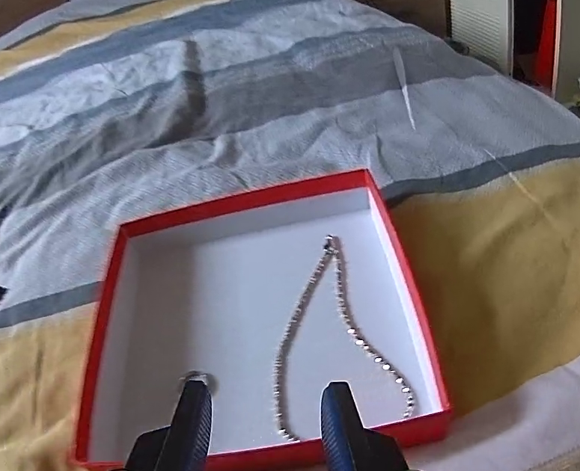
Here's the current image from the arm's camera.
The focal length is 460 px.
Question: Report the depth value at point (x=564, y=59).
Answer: 121.4 cm

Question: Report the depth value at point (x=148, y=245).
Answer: 37.1 cm

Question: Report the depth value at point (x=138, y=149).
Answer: 52.7 cm

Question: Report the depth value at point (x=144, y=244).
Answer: 37.1 cm

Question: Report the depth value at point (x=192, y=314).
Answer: 32.6 cm

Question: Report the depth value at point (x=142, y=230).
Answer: 36.4 cm

